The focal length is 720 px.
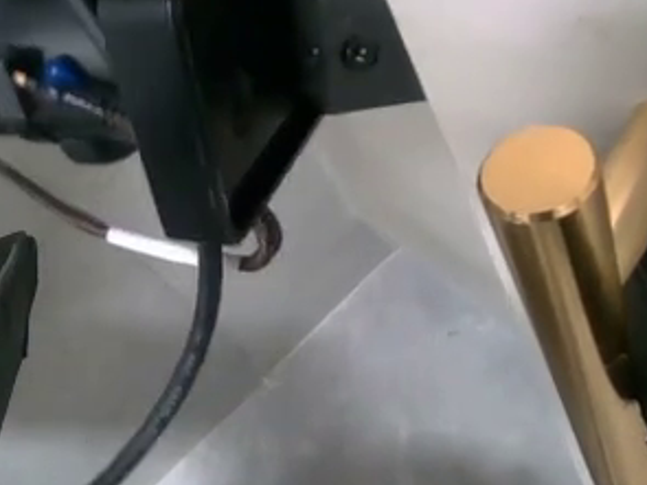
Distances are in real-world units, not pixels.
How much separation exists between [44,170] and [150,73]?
1.555 feet

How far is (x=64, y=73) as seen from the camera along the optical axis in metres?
0.182

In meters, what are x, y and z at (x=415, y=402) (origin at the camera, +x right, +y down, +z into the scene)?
(0.102, 0.179, 0.810)

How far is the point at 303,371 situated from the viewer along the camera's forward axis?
875mm

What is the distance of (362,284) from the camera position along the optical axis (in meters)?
0.866

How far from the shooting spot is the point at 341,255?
0.821m

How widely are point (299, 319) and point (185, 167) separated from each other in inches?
27.54

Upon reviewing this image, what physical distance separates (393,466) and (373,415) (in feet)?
0.202

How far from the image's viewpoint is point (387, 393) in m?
0.826

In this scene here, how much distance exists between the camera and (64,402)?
0.710 m

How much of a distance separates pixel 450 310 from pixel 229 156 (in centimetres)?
71.5

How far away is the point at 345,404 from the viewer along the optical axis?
839 millimetres

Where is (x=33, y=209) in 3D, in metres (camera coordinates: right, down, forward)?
(-0.241, -0.027, 0.583)

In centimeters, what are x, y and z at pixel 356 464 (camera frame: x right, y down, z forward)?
(3.6, 24.7, 79.9)

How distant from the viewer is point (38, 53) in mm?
184

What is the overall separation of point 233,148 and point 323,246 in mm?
629

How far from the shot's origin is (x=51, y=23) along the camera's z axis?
0.180 m
